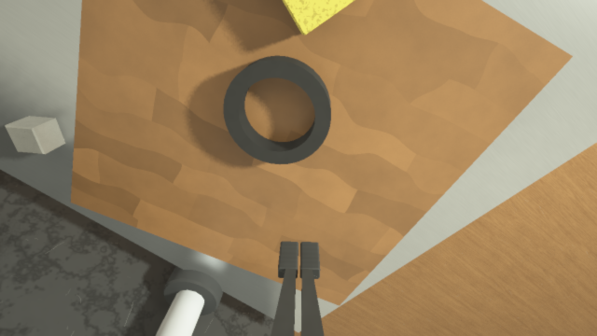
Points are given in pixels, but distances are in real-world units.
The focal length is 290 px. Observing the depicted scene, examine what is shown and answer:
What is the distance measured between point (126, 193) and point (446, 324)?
1.780m

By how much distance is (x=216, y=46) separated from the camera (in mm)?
276

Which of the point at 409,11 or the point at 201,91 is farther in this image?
the point at 201,91

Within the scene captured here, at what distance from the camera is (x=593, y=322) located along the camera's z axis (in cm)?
145.8

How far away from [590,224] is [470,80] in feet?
4.587

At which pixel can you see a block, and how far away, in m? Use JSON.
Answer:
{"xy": [35, 134], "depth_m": 0.309}

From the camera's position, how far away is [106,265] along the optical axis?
46.5cm

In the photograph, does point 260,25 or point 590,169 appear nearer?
point 260,25

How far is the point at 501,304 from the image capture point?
1451 millimetres

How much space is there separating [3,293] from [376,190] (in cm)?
49.1

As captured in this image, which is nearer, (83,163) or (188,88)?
(188,88)

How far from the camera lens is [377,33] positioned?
0.849 ft

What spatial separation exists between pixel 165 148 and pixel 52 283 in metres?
0.274

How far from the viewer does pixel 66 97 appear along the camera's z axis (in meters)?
0.317

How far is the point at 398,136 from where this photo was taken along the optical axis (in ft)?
1.006

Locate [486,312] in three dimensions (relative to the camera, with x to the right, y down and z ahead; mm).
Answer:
(979, 750, 1489)

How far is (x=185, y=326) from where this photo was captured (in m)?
0.397

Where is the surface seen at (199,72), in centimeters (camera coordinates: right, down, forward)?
(-10.1, -9.7, 29.1)
